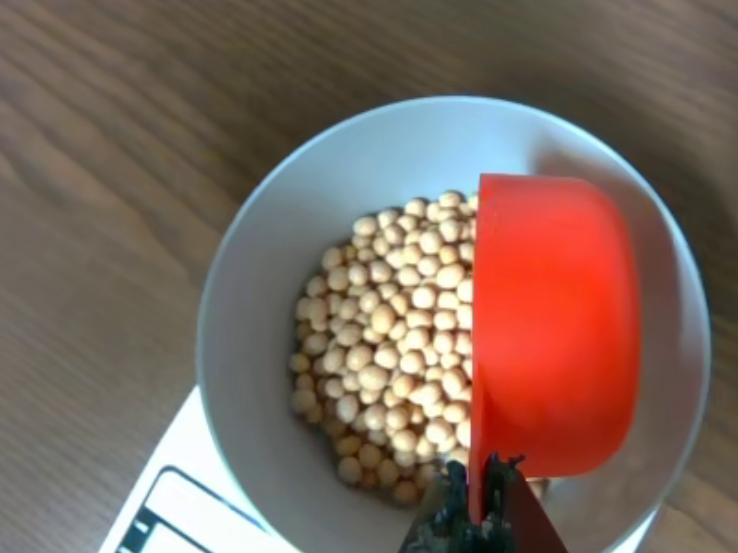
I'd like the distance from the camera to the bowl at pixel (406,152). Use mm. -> Roughly 163mm.
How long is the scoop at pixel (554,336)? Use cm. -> Roughly 5.2cm.
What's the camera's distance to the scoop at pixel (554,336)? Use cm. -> Roughly 9.5cm.
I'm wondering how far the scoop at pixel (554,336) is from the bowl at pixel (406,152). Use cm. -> Roughly 8.8cm.
